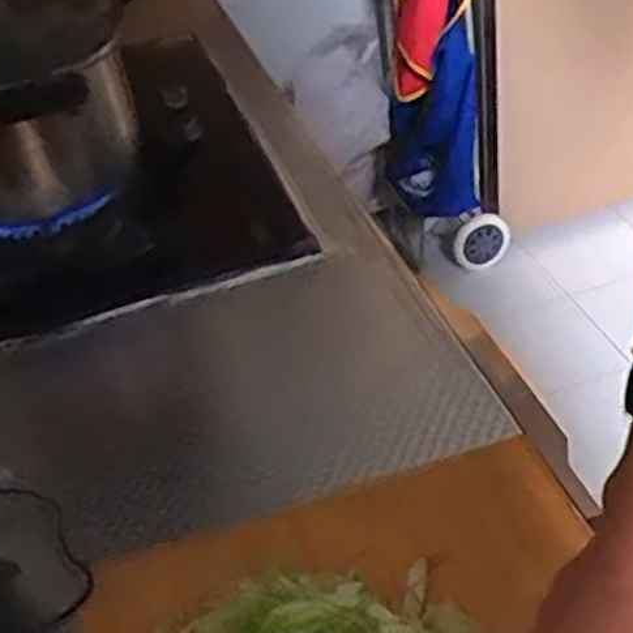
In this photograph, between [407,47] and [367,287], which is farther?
[407,47]

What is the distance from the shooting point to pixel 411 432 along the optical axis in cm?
80.1

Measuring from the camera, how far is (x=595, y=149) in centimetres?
188.9

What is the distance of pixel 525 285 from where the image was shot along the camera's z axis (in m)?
1.79

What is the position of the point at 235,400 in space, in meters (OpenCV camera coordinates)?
(-0.083, 0.088, 0.856)

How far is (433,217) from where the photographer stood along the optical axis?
189.0 cm

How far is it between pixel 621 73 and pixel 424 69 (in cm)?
51.6

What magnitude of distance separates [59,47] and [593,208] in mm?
1324

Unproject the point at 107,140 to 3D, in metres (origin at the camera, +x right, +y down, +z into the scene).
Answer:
(-0.197, -0.164, 0.839)

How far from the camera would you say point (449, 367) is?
2.721 ft

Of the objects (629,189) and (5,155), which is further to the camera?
(629,189)

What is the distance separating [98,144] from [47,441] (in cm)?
29.2

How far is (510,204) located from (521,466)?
138.7 centimetres

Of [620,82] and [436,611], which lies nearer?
[436,611]

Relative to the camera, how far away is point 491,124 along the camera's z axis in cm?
175.4

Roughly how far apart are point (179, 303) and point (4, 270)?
200mm

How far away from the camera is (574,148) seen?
1.88 metres

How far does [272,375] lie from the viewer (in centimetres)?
85.6

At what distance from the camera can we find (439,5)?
62.90 inches

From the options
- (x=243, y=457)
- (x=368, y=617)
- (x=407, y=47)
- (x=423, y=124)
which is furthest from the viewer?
(x=423, y=124)

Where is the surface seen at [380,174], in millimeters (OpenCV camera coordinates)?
(161, -341, 2067)

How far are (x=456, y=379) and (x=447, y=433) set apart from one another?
2.37 inches

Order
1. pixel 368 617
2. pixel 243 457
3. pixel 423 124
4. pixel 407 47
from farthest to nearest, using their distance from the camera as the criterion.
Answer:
pixel 423 124 → pixel 407 47 → pixel 243 457 → pixel 368 617
